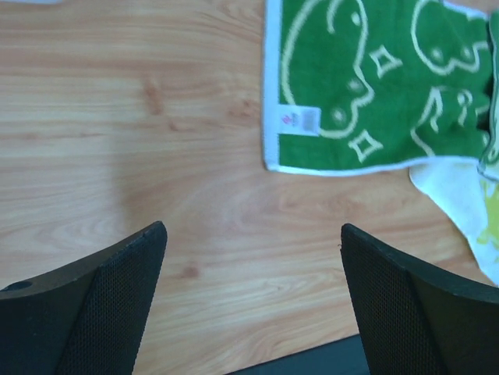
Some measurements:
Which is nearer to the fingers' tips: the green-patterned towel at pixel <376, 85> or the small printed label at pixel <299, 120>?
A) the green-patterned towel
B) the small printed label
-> B
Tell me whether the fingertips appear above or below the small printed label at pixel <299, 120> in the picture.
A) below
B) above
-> A
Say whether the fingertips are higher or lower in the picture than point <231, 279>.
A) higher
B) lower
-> A
